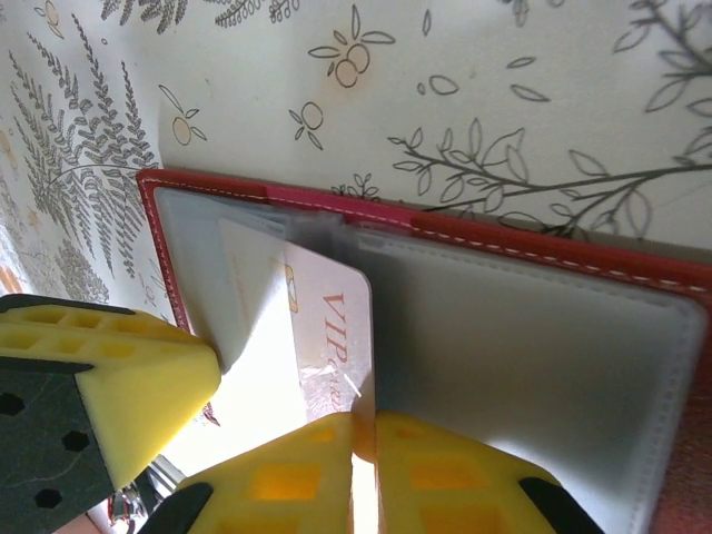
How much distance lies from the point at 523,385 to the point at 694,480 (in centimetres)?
2.7

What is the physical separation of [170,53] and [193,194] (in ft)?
0.120

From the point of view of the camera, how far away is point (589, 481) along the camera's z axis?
74 millimetres

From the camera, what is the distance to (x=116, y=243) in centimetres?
18.6

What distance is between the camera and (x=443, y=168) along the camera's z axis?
0.251 feet

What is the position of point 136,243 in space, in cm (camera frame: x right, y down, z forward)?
(-8.9, -0.9, 17.3)

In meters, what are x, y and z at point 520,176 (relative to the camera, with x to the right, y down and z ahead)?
(0.025, -0.014, 0.069)

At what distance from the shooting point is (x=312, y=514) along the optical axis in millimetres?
56

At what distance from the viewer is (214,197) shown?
11.0 centimetres

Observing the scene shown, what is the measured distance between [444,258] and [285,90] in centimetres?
5.1

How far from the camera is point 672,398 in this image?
6.1 cm

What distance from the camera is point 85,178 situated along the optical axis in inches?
7.14

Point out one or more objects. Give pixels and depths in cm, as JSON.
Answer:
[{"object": "pale VIP card", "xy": [323, 317], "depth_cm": 9.2}]

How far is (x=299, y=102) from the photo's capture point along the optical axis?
0.091 metres

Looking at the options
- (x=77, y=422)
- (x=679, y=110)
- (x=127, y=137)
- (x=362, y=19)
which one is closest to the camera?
(x=679, y=110)

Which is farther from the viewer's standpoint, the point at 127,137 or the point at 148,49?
the point at 127,137

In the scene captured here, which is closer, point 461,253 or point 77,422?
point 461,253

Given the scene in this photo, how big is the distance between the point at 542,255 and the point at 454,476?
3.9 centimetres
